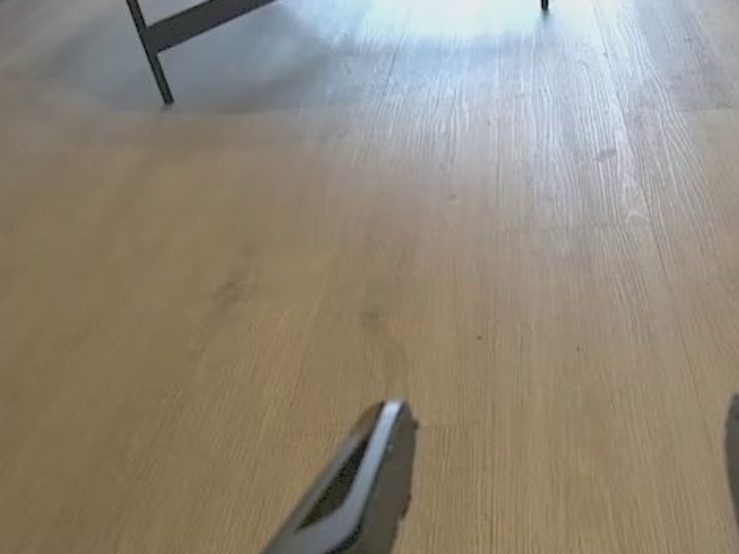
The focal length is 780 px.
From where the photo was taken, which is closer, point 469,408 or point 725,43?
point 469,408

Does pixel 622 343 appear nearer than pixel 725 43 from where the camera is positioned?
Yes

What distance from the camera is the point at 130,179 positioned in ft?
3.713

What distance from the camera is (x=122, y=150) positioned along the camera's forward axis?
47.67 inches

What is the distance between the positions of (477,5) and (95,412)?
1.046m

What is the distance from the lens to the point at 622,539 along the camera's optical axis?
1.709 feet

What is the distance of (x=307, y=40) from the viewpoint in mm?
1446

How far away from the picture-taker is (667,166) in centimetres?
90.6

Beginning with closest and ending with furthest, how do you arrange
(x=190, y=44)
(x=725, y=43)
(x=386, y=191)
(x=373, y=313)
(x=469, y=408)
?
(x=469, y=408) < (x=373, y=313) < (x=386, y=191) < (x=725, y=43) < (x=190, y=44)

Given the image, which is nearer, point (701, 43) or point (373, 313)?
point (373, 313)

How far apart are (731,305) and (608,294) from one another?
0.120 metres

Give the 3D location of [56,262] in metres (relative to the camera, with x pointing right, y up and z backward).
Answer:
(-0.347, 0.015, -0.997)

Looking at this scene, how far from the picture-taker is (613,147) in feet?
3.179

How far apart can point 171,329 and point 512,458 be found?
39.8 cm

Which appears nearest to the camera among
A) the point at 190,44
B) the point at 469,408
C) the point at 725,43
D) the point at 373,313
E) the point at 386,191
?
the point at 469,408

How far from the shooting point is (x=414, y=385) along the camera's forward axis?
698 millimetres

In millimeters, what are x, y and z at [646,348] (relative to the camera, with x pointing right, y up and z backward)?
(247, -65, -667)

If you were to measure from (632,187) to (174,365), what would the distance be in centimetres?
53.0

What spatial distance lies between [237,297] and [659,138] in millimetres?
554

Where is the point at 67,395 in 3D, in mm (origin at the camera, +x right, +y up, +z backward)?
(-270, -111, -799)

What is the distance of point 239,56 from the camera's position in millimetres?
1444

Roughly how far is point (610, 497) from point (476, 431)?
129mm

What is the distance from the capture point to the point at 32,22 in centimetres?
178.9
